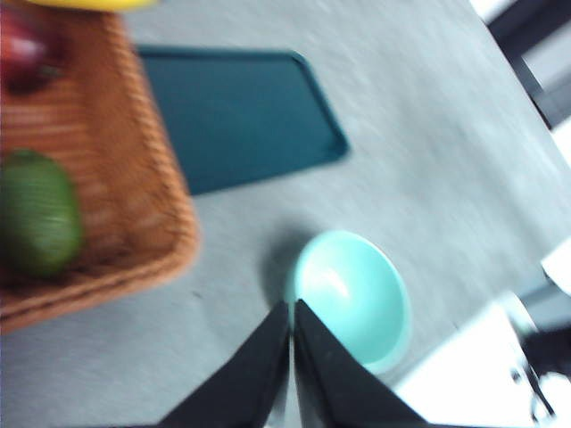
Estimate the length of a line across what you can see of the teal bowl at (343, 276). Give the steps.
Real size ≈ 12.5 cm
Opposite edges: (301, 252), (409, 337)
Apparent size = √((409 − 301)² + (337 − 252)²) = 137 px
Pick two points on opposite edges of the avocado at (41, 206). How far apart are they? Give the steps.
Real size ≈ 7.9 cm
Opposite edges: (41, 154), (41, 277)
Apparent size = 277 − 154 = 123 px
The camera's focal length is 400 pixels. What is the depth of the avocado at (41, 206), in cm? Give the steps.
Distance = focal length × real size ÷ apparent size = 400 × 7.9 ÷ 123 = 25.7 cm
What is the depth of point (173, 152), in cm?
38.0
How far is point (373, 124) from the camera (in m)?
0.571
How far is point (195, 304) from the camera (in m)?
0.332
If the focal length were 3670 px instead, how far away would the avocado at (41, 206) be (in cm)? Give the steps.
Distance = focal length × real size ÷ apparent size = 3670 × 7.9 ÷ 123 = 235.7 cm
